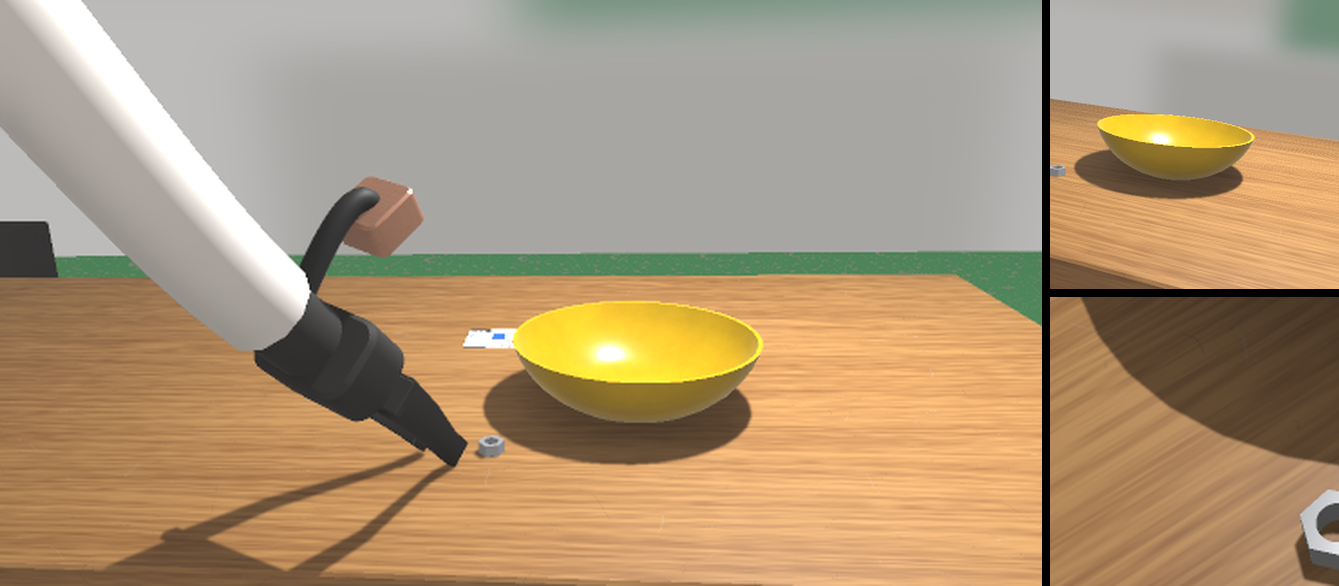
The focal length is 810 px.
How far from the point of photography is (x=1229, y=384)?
224 mm

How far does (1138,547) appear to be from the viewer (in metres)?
0.200

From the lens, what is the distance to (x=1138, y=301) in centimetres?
24.9

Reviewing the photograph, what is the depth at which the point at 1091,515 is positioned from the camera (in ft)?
0.684
